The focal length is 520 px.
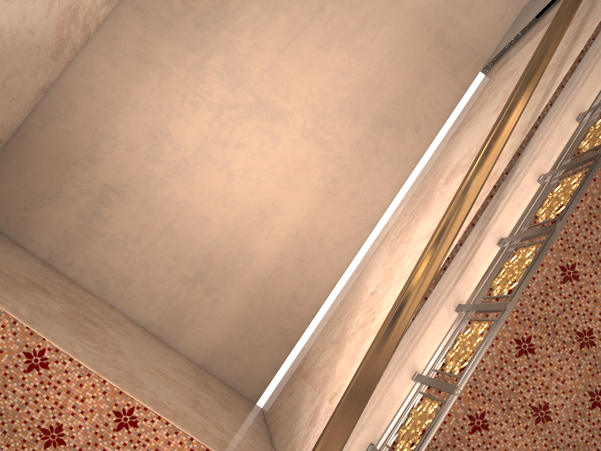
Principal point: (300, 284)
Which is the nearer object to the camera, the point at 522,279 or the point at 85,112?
the point at 522,279

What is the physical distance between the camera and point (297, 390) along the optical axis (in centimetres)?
464

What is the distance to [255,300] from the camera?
5905mm

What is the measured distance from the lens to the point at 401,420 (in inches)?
101

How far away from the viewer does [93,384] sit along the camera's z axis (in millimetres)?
2795

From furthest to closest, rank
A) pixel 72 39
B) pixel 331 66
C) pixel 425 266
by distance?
pixel 331 66, pixel 72 39, pixel 425 266

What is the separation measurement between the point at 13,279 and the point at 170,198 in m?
2.42

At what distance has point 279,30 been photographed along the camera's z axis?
613 centimetres

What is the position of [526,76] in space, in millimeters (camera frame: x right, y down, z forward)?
(1422, -1312, 3251)

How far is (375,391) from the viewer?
9.39 feet

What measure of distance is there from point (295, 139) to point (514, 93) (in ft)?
10.7

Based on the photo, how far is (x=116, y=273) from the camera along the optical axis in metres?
5.73

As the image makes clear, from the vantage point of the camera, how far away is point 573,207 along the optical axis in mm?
2355

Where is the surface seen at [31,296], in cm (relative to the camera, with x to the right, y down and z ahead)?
(-183, 8, 352)

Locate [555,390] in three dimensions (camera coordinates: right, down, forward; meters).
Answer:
(1.54, 0.64, 3.13)

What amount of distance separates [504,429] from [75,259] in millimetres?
4661

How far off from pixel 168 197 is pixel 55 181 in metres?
1.22

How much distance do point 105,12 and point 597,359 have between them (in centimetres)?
596

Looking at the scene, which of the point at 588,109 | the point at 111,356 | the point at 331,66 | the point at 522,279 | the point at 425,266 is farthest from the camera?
the point at 331,66

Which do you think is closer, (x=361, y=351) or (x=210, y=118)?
(x=361, y=351)

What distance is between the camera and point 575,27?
12.5ft

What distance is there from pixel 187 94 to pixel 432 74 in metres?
2.97

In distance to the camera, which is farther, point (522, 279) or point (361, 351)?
point (361, 351)
